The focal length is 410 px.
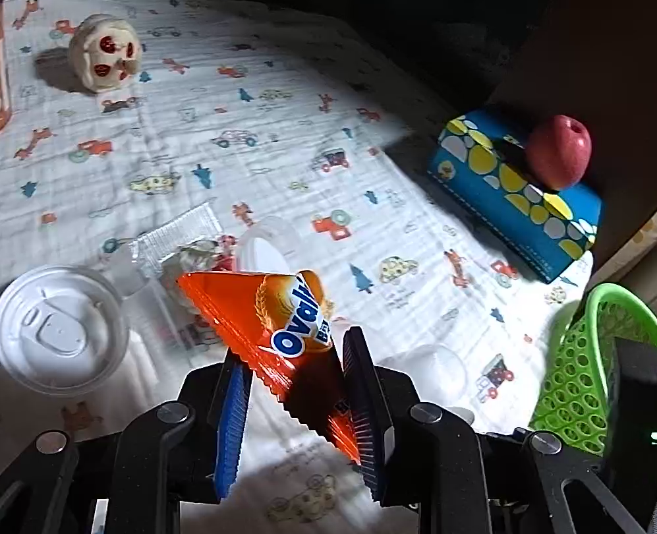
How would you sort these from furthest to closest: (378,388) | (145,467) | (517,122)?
1. (517,122)
2. (378,388)
3. (145,467)

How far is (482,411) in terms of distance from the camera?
311 mm

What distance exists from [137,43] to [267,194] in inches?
9.41

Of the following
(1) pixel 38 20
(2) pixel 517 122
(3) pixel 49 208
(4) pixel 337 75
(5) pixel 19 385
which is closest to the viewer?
(5) pixel 19 385

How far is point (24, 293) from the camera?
0.217m

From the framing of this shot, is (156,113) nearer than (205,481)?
No

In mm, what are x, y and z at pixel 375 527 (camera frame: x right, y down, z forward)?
(34, 171, 225)

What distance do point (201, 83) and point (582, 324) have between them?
1.762 ft

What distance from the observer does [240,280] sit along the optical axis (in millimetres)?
117

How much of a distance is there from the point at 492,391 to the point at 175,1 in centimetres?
71.3

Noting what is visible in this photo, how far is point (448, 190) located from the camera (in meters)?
0.490

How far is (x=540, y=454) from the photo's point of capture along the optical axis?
0.066 m

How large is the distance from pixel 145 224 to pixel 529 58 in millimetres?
547

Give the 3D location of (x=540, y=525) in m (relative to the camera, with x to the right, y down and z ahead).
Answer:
(0.036, 0.044, 0.051)

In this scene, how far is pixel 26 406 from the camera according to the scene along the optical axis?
0.617ft

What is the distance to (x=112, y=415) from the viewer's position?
0.212 metres

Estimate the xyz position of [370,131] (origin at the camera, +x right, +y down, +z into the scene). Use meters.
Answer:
(0.057, -0.179, 0.518)

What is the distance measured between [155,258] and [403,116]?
470 millimetres

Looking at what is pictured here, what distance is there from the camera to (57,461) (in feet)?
0.183

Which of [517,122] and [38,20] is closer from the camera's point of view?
[38,20]

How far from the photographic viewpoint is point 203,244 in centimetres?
25.5

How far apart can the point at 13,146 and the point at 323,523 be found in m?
0.412

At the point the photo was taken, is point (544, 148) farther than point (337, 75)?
No
